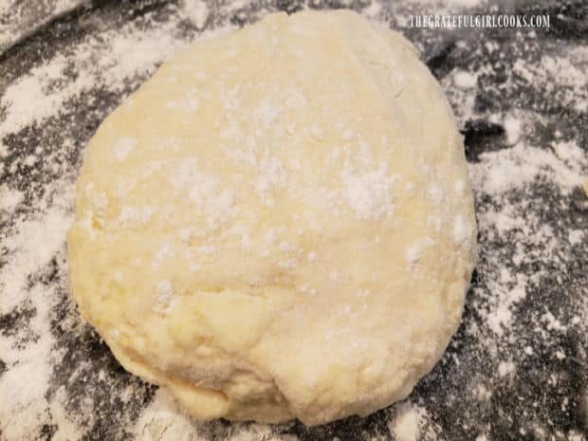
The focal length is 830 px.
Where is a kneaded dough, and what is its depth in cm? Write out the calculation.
Location: (279, 221)
Edges: (159, 383), (410, 45)
Apparent span = √((410 − 159)² + (383 − 45)²) = 421 px
True span ≈ 19.0 cm
Depth = focal length × true span / apparent span = 830 × 19.0 / 421 = 37.5 cm
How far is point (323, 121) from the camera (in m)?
0.39
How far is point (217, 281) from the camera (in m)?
0.36
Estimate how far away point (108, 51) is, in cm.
49.2
